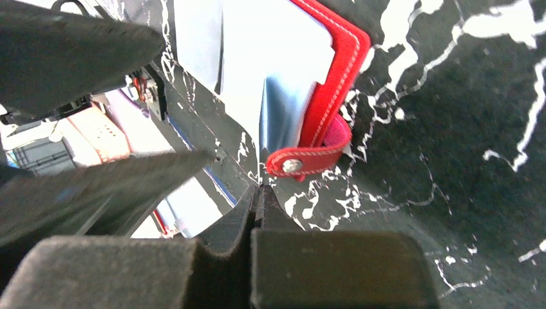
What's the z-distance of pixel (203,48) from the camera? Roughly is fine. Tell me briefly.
Approximately 0.20 m.
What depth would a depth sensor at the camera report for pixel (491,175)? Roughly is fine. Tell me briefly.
0.10 m from the camera.
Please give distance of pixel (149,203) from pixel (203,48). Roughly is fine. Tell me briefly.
roughly 0.13 m
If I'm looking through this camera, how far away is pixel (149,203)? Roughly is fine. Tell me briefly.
I'd say 0.11 m.
